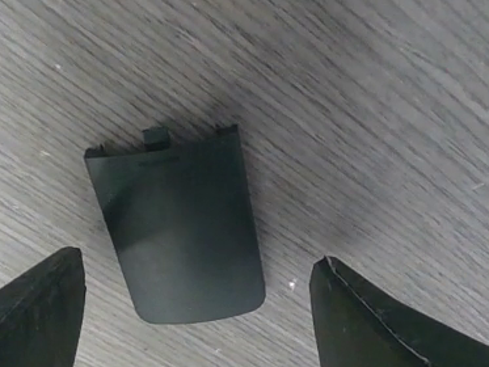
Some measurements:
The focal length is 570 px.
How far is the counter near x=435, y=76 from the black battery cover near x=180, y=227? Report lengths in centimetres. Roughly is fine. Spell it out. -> Seven centimetres.
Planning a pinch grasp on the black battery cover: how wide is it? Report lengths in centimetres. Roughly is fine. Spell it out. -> Four centimetres.
